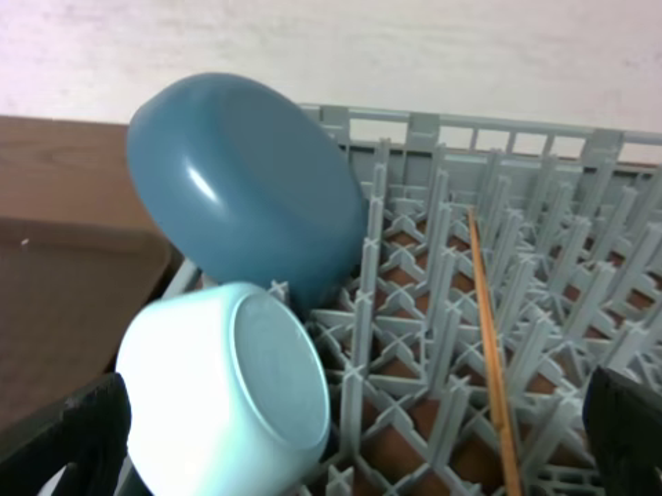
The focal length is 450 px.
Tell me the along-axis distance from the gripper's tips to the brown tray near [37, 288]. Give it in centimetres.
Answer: 25.6
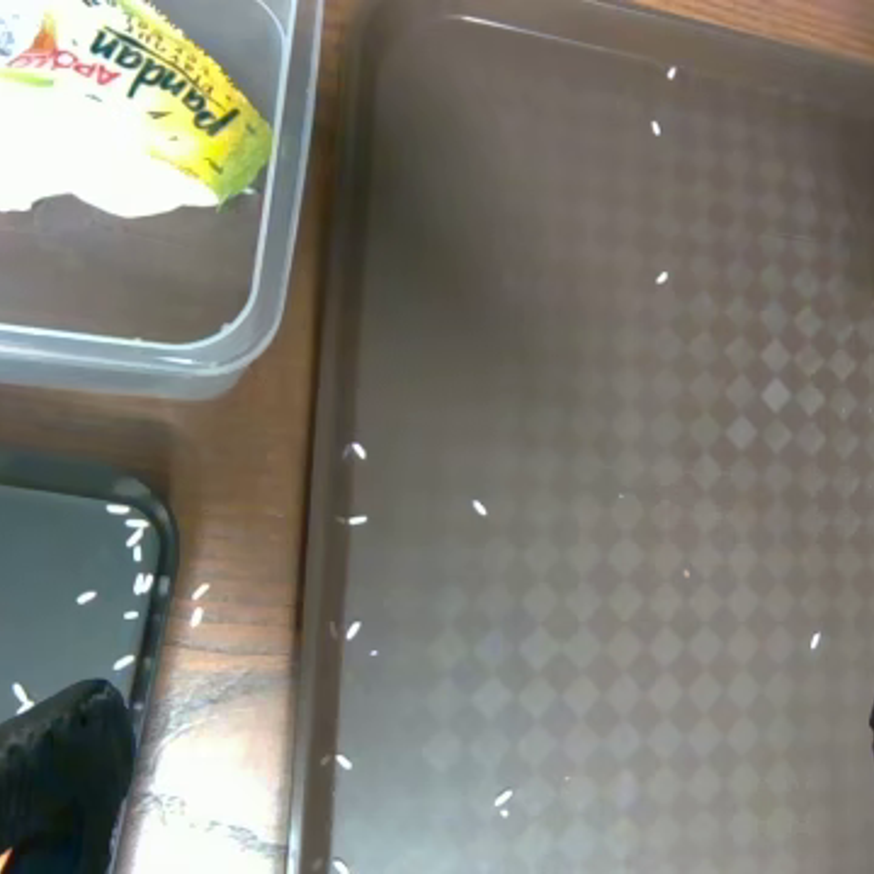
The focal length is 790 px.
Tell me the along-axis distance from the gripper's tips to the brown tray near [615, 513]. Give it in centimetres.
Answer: 19.9
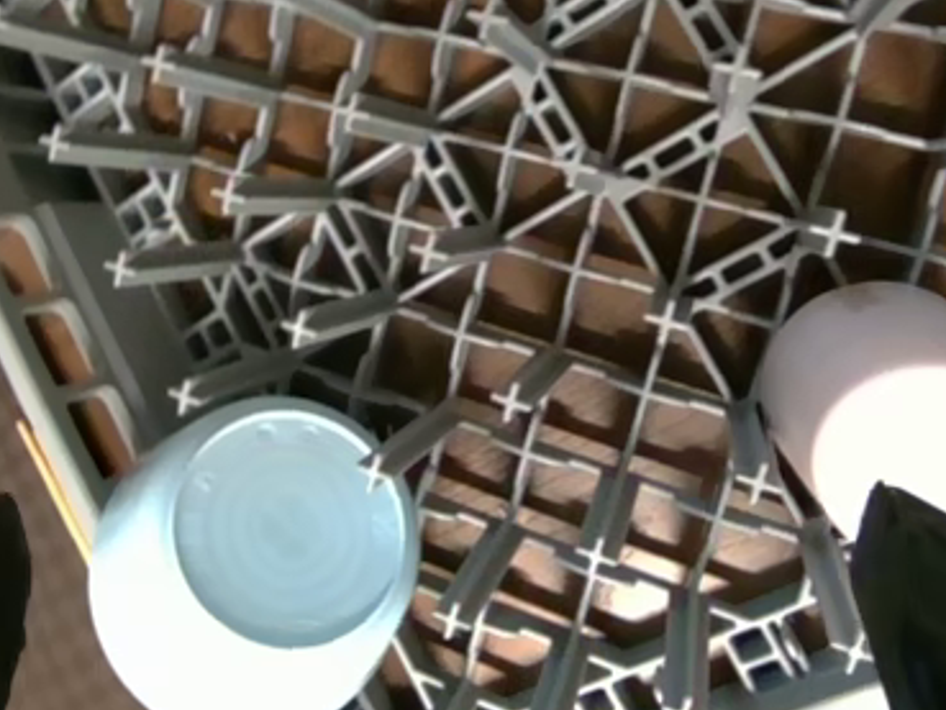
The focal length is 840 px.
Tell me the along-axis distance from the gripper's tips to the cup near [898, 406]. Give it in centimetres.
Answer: 10.4
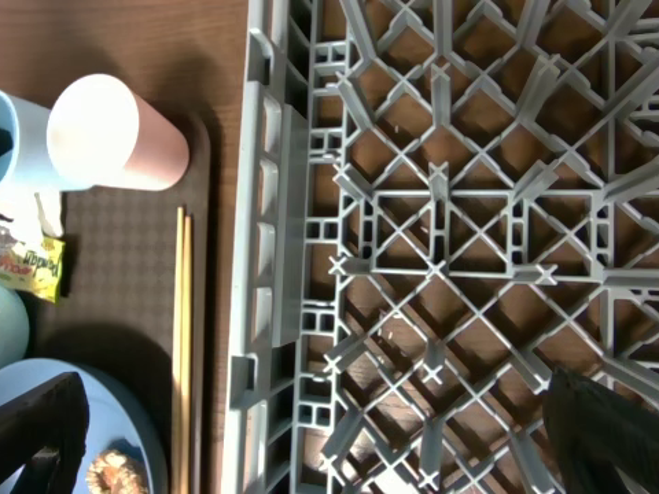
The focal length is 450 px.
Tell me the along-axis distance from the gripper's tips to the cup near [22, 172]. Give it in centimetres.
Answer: 24.4
